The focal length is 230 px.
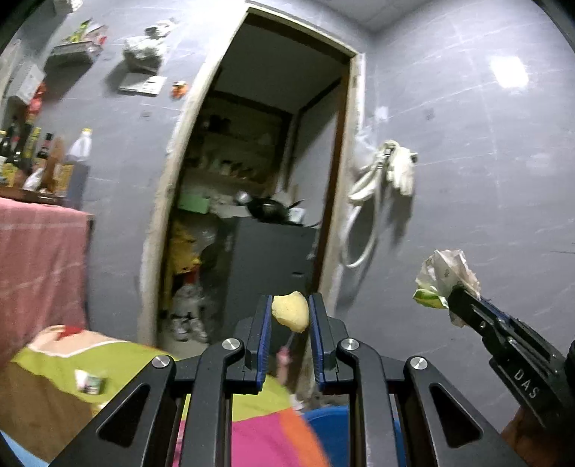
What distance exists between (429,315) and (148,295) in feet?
3.113

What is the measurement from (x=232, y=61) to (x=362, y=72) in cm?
104.6

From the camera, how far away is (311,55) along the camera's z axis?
1.257 meters

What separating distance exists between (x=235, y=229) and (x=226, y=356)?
1.129 meters

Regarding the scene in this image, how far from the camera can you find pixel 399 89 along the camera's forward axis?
2.898 ft

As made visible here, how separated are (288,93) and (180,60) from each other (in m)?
1.436

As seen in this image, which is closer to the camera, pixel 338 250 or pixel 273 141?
pixel 338 250

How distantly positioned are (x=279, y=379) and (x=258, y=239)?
0.765 meters

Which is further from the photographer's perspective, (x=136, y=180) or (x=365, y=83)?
(x=365, y=83)

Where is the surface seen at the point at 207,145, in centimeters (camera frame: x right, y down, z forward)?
(-73.0, -80.9, 191.6)

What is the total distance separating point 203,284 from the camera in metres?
1.620

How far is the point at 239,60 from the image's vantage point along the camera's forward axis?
1.399m

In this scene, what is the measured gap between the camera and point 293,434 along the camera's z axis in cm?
21.1

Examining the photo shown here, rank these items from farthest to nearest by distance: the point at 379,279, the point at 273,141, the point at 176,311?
the point at 273,141 > the point at 176,311 > the point at 379,279

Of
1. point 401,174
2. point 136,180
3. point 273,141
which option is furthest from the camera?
point 273,141

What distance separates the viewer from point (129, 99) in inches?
22.76

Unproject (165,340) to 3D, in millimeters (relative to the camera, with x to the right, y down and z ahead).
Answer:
(-793, 681, 1214)

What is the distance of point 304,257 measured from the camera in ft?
4.389

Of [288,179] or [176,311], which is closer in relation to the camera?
[176,311]

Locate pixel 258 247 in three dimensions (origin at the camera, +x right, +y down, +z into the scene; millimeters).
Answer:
(-151, 72, 1199)

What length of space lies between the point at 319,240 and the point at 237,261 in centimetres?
42.6

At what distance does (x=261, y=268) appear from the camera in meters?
1.212

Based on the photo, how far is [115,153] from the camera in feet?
1.911
